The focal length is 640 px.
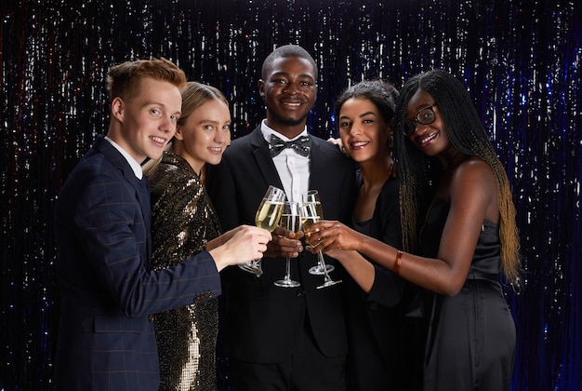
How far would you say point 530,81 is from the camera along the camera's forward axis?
13.6ft

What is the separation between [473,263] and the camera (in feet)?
8.50

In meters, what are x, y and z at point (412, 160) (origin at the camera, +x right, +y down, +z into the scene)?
(0.54, -0.15, 2.86)

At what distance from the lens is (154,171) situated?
8.15ft

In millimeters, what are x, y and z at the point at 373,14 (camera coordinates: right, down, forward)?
(541, -1189, 4227)

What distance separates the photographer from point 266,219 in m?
2.24

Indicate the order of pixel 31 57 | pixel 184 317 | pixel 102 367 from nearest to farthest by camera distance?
pixel 102 367 < pixel 184 317 < pixel 31 57

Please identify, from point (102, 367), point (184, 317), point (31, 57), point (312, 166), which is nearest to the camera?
point (102, 367)

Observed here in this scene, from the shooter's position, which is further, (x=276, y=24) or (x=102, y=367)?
(x=276, y=24)

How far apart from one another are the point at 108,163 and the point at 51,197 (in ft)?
7.74

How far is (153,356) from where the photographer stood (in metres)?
2.03

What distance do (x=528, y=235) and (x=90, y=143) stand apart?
9.49 ft

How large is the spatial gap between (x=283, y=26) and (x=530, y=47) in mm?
1607

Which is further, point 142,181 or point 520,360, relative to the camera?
point 520,360

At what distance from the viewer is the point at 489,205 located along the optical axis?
2.54 m

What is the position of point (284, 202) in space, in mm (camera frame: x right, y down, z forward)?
(-25, 25, 2311)

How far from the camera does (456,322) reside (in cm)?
256

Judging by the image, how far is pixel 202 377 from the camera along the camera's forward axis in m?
2.41

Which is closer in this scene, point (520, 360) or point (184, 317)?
point (184, 317)

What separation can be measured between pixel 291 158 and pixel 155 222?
0.86m

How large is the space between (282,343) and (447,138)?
43.7 inches

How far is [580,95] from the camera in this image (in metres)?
4.13

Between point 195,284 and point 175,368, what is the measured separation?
1.90ft
